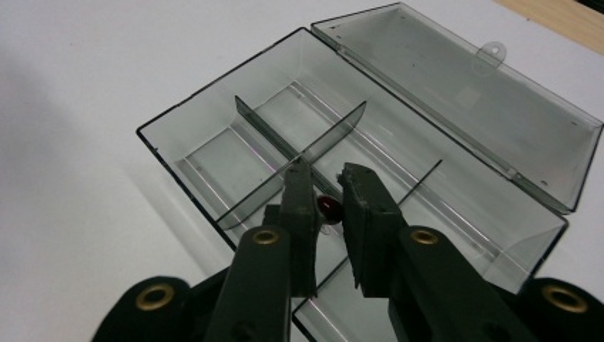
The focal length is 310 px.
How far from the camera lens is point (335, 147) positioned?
0.689 feet

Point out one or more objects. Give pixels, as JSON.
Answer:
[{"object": "small red bead", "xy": [328, 208]}, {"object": "open clear compartment box", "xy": [214, 118]}]

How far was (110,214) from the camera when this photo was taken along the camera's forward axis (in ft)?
0.616

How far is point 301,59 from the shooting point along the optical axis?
0.728ft

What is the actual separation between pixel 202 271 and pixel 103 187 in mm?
87

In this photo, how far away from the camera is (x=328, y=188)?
0.633 feet

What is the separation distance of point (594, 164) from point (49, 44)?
420 millimetres

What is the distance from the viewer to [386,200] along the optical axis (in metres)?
0.082

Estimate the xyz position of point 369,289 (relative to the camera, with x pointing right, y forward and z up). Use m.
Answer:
(0.018, 0.079, -0.031)

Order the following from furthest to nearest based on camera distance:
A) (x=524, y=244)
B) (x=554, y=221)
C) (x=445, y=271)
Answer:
(x=524, y=244), (x=554, y=221), (x=445, y=271)

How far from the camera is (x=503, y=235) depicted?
185 mm

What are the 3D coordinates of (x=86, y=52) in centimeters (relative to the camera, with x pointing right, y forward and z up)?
(-17.3, 24.8, 9.6)

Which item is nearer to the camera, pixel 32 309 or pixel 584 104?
pixel 32 309

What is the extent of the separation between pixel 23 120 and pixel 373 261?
0.263 meters

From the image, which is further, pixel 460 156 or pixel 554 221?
pixel 460 156

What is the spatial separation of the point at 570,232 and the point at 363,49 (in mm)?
191

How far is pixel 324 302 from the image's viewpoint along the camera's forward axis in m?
0.166

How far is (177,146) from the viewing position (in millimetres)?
194
